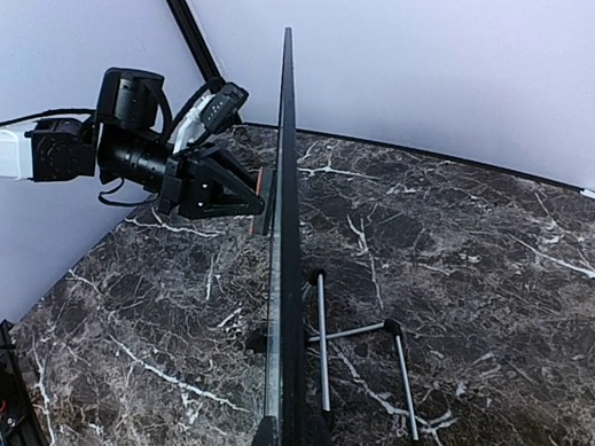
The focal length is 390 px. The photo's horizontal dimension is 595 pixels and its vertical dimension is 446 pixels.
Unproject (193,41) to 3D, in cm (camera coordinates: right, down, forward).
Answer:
(-24.1, -42.4, 82.9)

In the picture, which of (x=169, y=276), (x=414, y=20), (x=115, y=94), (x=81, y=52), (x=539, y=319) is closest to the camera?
(x=539, y=319)

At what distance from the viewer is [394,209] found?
1.775 ft

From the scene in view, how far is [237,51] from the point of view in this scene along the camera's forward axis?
789mm

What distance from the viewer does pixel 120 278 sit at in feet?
2.069

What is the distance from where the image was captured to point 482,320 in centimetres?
37.5

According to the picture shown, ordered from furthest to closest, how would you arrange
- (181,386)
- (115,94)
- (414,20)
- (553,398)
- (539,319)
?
(414,20) → (181,386) → (115,94) → (539,319) → (553,398)

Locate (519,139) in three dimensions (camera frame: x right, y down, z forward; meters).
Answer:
(0.323, -0.123, 0.500)

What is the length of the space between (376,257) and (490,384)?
0.708 feet

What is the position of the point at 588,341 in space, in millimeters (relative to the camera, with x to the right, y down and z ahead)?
(295, 117, 309)

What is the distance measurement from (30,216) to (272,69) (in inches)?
22.94

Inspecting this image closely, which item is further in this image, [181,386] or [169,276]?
[169,276]

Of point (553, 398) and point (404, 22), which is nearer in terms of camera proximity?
point (553, 398)

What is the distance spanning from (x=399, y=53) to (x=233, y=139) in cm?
45.1

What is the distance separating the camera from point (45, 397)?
0.476 metres

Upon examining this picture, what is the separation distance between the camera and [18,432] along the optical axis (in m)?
0.433

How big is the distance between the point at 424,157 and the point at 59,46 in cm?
72.0

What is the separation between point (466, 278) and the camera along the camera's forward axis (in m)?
0.420

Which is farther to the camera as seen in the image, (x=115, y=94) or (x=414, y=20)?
(x=414, y=20)

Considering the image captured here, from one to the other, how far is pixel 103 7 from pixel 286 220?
807mm

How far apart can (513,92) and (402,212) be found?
23.3 centimetres

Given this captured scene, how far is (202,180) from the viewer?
39.1 centimetres

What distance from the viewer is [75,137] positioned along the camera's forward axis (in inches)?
14.28
